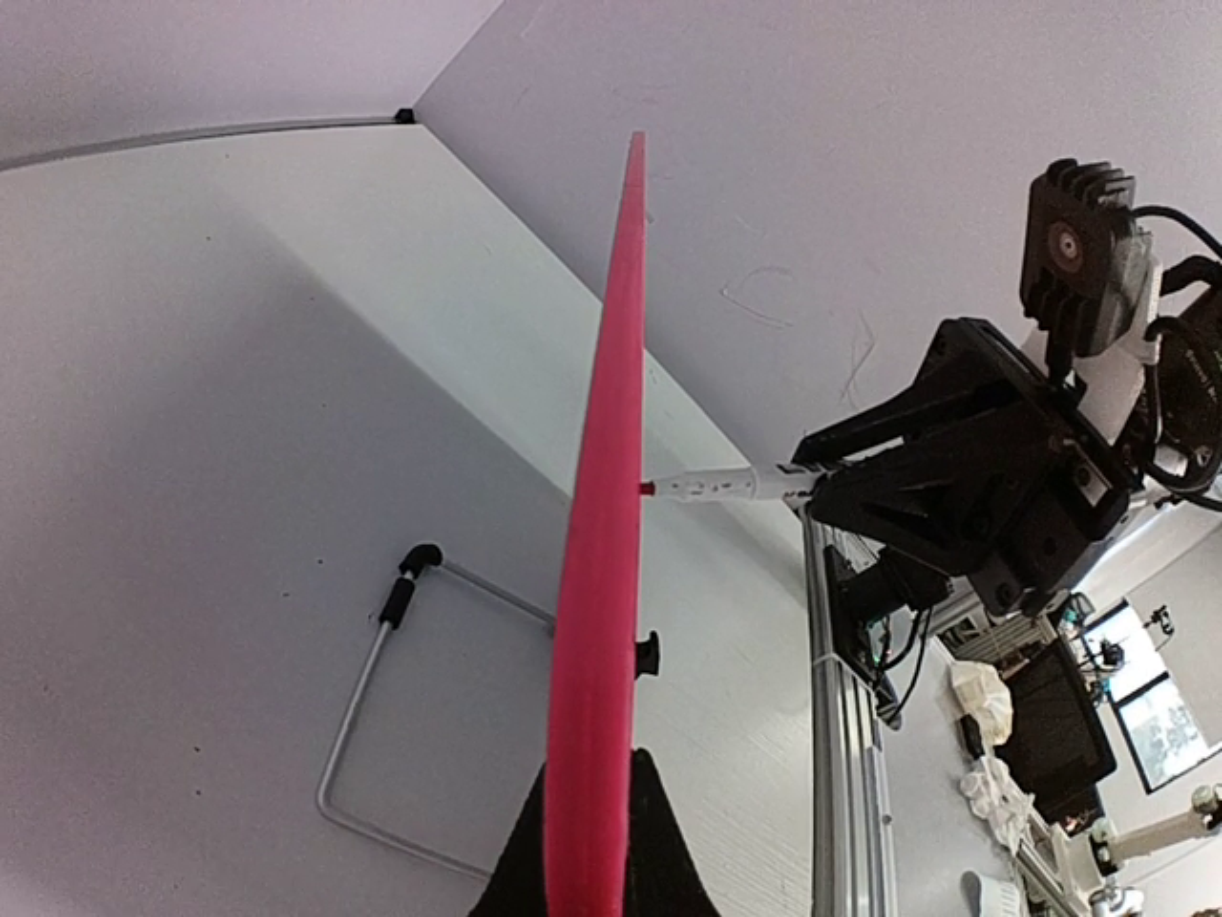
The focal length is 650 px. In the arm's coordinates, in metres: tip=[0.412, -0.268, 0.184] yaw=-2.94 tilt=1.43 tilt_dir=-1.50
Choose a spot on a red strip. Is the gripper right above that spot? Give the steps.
Red strip: at (600, 581)
Going straight down, the gripper lands at: (264, 897)
Offset right in the image ≈ -0.035 m, after correcting for the viewing angle (in raw pixels, the point is right of the landing spot)
Offset up in the image ≈ -0.005 m, after correcting for the viewing angle (in raw pixels, the point is above the landing spot)
Image right, in the arm's axes = (cos(yaw), sin(yaw)) = (cos(-2.94), sin(-2.94)) = (-0.980, -0.200)
Image up, in the arm's axes = (-sin(yaw), cos(yaw)) = (0.200, -0.980)
Move = offset right × image right + offset up × image up = -0.035 × (-0.980, -0.200) + (-0.005) × (0.200, -0.980) = (0.033, 0.012) m
Target = tip + move = (0.412, -0.268) + (0.033, 0.012) = (0.445, -0.256) m
Distance to move = √(0.033² + 0.012²) = 0.035 m
Lined up (within 0.02 m)? 0.035 ≥ 0.02, so no
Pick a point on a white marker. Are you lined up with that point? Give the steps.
White marker: at (783, 482)
Going straight down, the gripper lands at: (264, 897)
Offset right in the image ≈ 0.056 m
Offset up in the image ≈ 0.098 m
Image right, in the arm's axes = (cos(yaw), sin(yaw)) = (cos(-2.94), sin(-2.94)) = (-0.980, -0.200)
Image up, in the arm's axes = (-sin(yaw), cos(yaw)) = (0.200, -0.980)
Move = offset right × image right + offset up × image up = 0.056 × (-0.980, -0.200) + 0.098 × (0.200, -0.980) = (-0.035, -0.107) m
Target = tip + move = (0.412, -0.268) + (-0.035, -0.107) = (0.377, -0.375) m
Distance to move = √((-0.035)² + (-0.107)²) = 0.113 m
Lined up (within 0.02 m)? 0.113 ≥ 0.02, so no
